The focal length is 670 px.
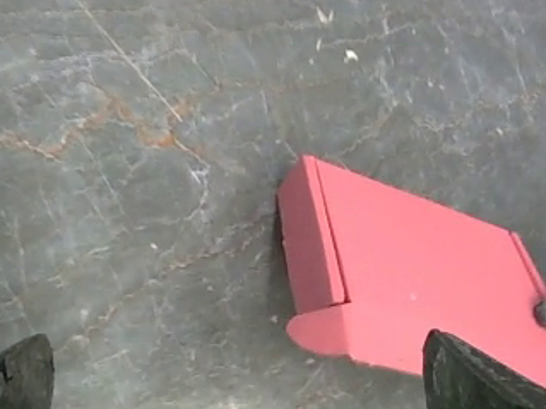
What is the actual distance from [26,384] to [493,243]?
0.252 m

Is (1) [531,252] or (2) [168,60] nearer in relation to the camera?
(2) [168,60]

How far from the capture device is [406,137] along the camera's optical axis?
37.6cm

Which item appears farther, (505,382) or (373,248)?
(373,248)

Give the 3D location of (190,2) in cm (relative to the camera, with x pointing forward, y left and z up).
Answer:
(30.4, 3.7, 8.8)

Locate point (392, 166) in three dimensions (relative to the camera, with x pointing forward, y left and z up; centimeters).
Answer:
(36.2, -6.3, 1.9)

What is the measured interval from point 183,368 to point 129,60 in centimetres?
12.5

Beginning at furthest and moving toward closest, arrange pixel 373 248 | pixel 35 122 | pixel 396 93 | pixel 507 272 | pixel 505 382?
pixel 396 93 > pixel 507 272 > pixel 373 248 > pixel 35 122 > pixel 505 382

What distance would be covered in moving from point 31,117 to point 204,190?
2.94 inches

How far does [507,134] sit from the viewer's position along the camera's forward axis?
0.444 metres

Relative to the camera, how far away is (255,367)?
272 mm

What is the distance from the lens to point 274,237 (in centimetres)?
29.7

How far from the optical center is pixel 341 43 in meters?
0.362

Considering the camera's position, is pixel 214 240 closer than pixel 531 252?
Yes

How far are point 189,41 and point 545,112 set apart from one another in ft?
0.961

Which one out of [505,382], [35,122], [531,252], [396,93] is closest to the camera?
[505,382]

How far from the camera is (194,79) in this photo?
11.54 inches

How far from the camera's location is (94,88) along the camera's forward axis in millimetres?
261

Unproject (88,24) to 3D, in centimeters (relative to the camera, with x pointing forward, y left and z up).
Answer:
(26.7, 7.3, 7.0)

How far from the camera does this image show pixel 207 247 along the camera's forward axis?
0.274 meters

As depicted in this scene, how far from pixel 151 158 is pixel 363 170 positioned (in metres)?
0.122

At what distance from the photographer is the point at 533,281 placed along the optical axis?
32.3 cm

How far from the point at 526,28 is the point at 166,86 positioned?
0.320 m
